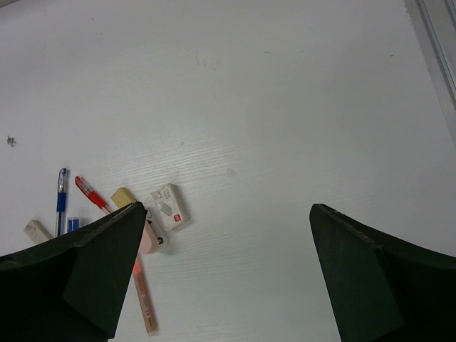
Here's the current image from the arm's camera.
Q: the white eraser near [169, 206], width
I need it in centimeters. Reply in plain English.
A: The width across the white eraser near [169, 206] works out to 3.2 centimeters.
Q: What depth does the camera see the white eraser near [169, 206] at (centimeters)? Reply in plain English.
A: The range from the camera to the white eraser near [169, 206] is 36.3 centimeters.
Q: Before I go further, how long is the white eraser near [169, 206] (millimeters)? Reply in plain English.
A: From one end to the other, the white eraser near [169, 206] is roughly 54 millimeters.
